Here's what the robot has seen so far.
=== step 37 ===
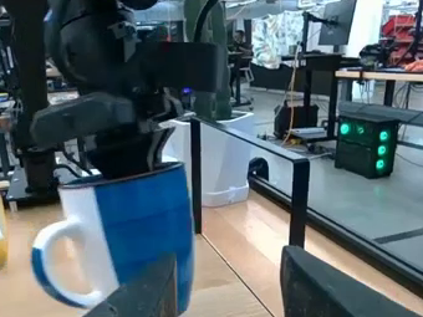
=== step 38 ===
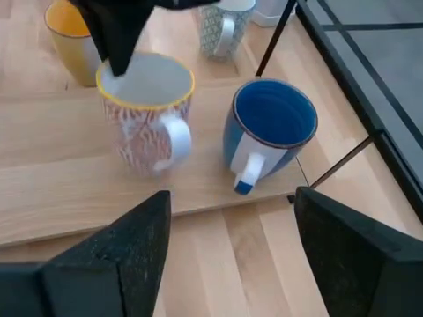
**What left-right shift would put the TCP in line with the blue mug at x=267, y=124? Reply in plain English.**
Something like 0.062 metres to the right.

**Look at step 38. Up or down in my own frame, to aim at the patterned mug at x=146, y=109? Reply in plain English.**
Up, toward the patterned mug at x=146, y=109.

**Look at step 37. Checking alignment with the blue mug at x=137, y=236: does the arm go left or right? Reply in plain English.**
Left for the blue mug at x=137, y=236.

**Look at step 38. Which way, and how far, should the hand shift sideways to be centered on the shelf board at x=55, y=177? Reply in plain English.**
Roughly 0.176 metres to the left for the shelf board at x=55, y=177.

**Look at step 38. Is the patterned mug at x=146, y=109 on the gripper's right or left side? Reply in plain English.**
It's left for the patterned mug at x=146, y=109.

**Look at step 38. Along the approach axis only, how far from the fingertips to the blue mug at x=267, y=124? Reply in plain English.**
It's 0.227 metres.

